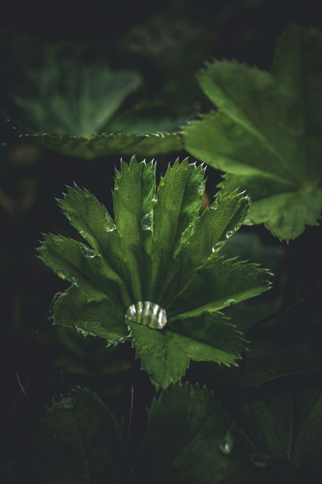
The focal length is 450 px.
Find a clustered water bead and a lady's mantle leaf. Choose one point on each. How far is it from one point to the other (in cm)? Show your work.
Clustered water bead: at (147, 314), depth ≈ 10.8 cm
Lady's mantle leaf: at (154, 268), depth ≈ 11.0 cm
Offset in the image plane ≈ 1.1 cm
Depth offset = 11.0 - 10.8 = 0.2 cm
Straight-line distance = √(offset in the image plane² + depth offset²) = √(1.1² + 0.2²) = 1.1 cm
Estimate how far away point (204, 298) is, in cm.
10.5
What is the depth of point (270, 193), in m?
0.14
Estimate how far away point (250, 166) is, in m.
0.14
